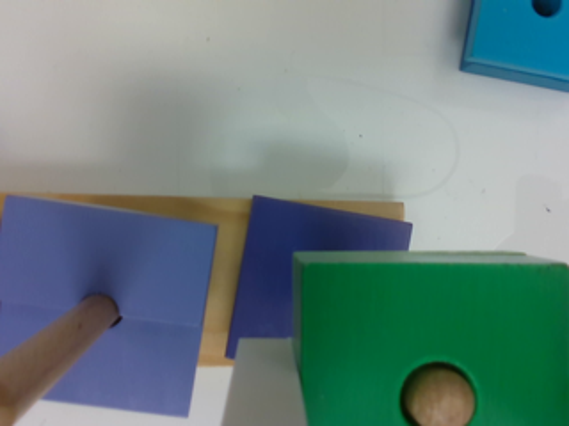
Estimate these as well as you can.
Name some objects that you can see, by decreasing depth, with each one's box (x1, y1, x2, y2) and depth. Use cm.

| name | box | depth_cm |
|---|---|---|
| blue block | [461, 0, 569, 91] | 27.7 |
| blue block | [226, 197, 413, 359] | 25.5 |
| blue block | [0, 197, 217, 417] | 20.0 |

